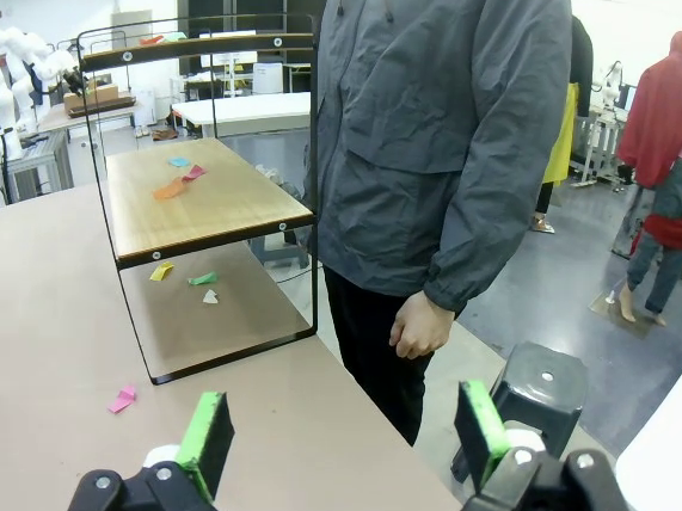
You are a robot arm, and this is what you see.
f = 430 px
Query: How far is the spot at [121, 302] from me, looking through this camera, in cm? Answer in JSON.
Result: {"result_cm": 56.5}
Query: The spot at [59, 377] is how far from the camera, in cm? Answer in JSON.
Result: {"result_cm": 42.4}
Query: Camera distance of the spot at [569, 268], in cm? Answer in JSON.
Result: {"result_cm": 237.0}
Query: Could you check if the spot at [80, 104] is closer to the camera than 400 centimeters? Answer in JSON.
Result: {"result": true}
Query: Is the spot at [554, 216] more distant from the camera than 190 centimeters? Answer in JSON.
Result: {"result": true}
